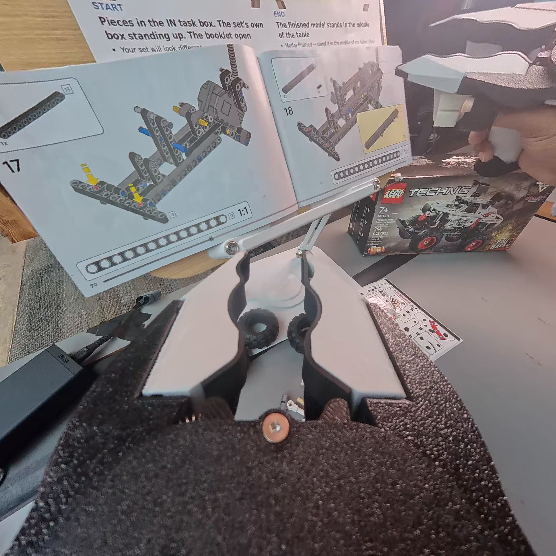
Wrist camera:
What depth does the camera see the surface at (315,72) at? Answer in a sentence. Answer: The surface at (315,72) sits about 218 mm away.
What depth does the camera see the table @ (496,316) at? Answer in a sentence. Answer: The table @ (496,316) sits about 328 mm away.
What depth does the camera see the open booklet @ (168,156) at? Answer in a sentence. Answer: The open booklet @ (168,156) sits about 168 mm away.
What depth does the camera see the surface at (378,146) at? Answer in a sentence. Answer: The surface at (378,146) sits about 275 mm away.
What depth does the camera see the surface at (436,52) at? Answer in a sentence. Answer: The surface at (436,52) sits about 249 mm away.
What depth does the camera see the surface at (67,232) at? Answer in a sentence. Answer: The surface at (67,232) sits about 147 mm away.
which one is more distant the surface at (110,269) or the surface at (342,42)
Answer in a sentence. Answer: The surface at (342,42) sits farther back.
